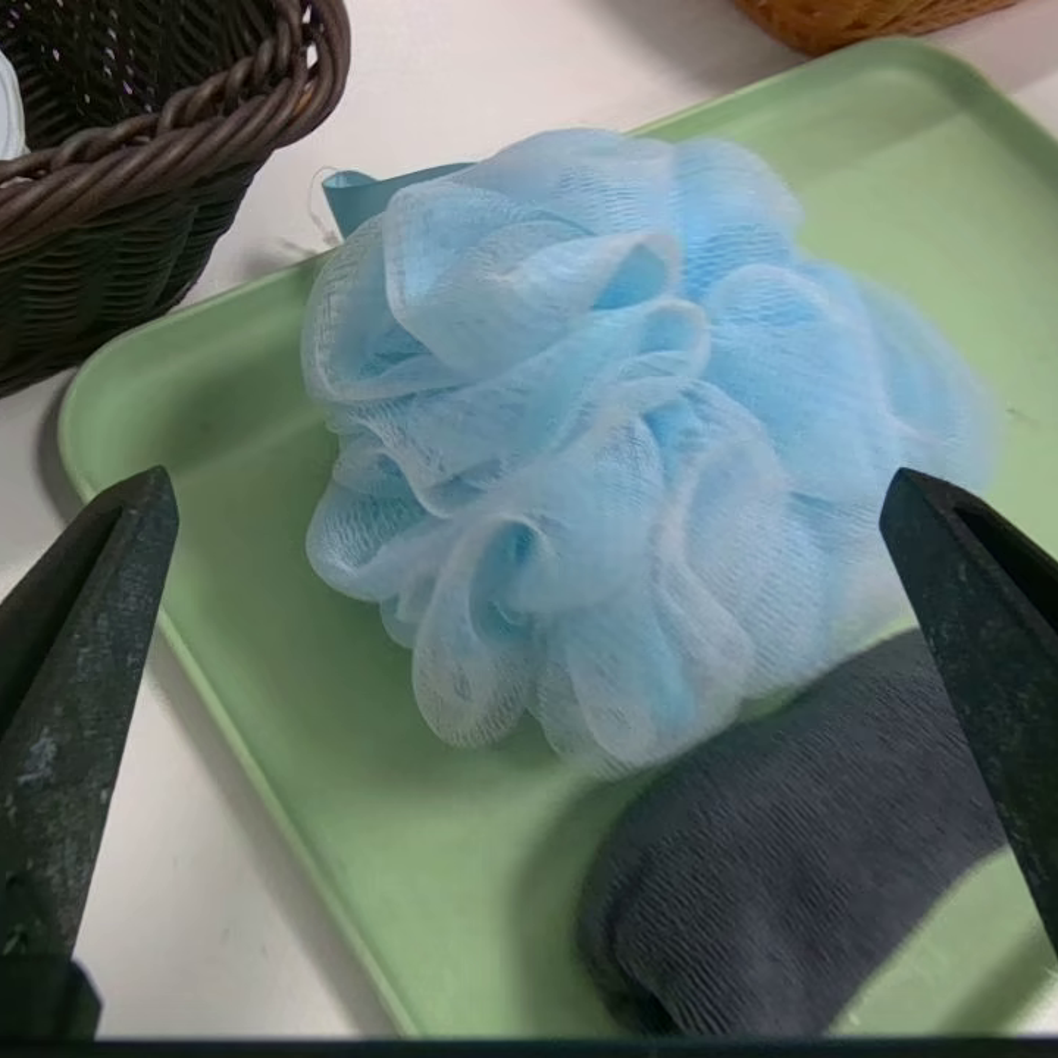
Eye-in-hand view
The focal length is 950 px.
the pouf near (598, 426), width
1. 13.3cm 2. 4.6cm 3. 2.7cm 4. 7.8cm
1.
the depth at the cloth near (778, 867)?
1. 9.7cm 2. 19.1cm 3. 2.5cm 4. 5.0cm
2.
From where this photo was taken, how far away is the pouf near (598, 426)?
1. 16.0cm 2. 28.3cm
1.
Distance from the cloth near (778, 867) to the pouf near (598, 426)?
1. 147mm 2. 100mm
2.
